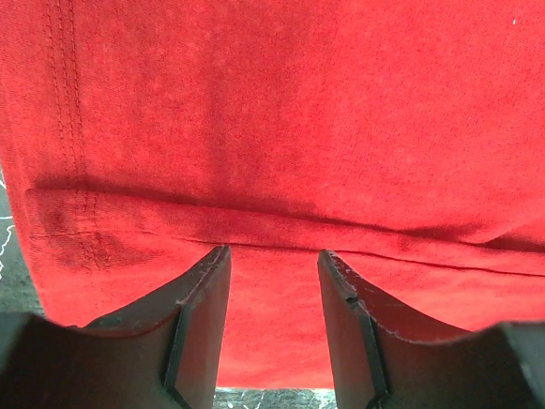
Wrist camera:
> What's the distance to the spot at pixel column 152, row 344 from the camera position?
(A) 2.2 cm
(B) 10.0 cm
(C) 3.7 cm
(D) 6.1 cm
D
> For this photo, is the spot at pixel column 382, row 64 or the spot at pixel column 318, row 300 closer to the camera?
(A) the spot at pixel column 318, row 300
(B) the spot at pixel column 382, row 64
B
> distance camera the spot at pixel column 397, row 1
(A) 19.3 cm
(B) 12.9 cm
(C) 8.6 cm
B
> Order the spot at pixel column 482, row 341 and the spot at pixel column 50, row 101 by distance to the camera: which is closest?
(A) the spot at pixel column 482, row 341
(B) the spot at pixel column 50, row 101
A
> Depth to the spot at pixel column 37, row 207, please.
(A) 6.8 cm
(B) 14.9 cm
B
